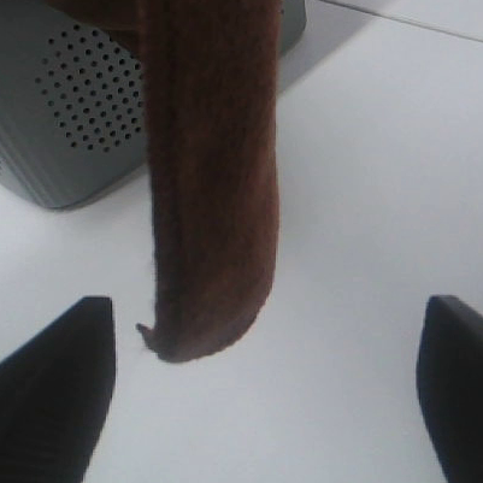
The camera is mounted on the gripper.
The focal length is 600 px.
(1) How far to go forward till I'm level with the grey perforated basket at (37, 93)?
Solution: 271 mm
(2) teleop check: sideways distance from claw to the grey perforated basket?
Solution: left: 136 mm
